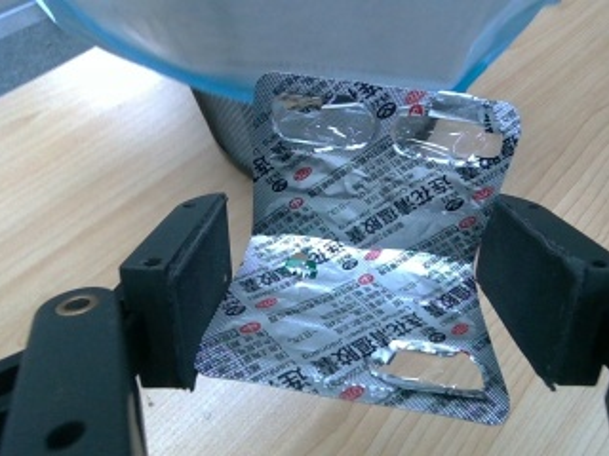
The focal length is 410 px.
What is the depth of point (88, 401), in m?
0.051
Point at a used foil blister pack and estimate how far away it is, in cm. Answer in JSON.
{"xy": [347, 322], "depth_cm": 9.9}
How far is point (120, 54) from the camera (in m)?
0.195
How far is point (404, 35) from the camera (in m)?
0.160
